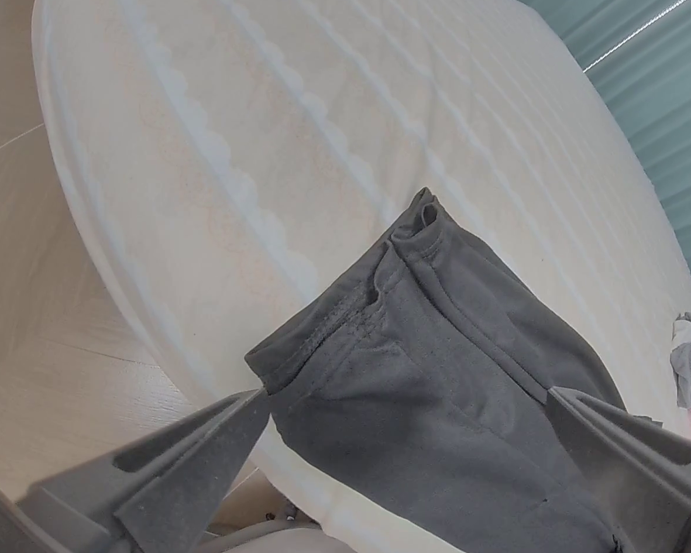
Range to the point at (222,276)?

16 cm

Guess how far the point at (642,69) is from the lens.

75 cm

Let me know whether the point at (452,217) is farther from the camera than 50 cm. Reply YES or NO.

NO

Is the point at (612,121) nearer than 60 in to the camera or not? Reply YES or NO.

YES

